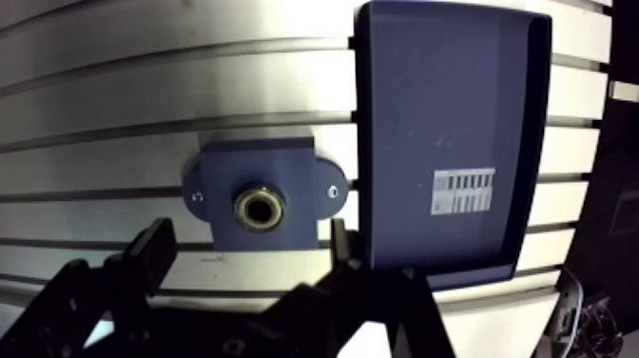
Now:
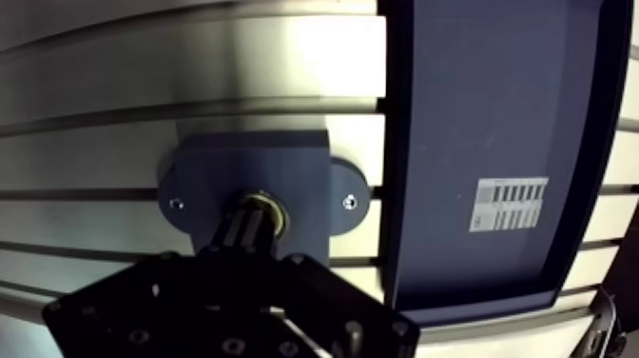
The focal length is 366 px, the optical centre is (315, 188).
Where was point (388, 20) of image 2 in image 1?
[356, 52]
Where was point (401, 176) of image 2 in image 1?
[368, 170]
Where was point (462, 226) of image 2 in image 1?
[424, 210]
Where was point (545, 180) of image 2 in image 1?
[492, 170]
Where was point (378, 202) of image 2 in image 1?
[356, 192]
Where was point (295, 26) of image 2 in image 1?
[286, 59]
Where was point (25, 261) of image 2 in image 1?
[58, 256]
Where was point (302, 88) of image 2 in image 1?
[293, 105]
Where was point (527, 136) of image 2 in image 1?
[472, 135]
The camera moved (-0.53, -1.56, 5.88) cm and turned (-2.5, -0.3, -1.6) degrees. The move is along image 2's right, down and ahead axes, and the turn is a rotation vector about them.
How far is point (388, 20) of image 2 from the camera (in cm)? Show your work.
In image 1: (356, 52)
Lens distortion: too large to triangulate
Estimated depth: about 15.8 cm
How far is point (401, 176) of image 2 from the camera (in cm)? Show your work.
In image 1: (368, 170)
Lens distortion: small
With the camera's turn undone = (368, 170) rotated by (2.5, 0.3, 1.6) degrees = (371, 155)
Parallax in x = 371 - 401 = -30 px
Pixels from centre = 371 - 315 = 56 px
Depth = (focal length * move right - pixels from centre * move ahead) / parallax = (366 * (-0.53) - 56 * 5.88) / (-30) = (-193.98 - 329.28) / (-30) = -523.26 / (-30) = 17.4 cm
